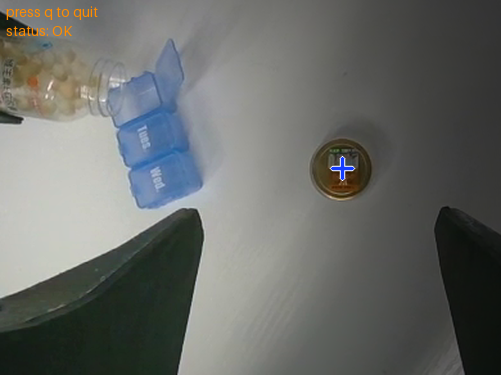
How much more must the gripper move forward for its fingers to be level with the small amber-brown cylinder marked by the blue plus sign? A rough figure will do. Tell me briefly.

11 centimeters more.

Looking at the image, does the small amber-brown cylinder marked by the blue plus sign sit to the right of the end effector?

Yes

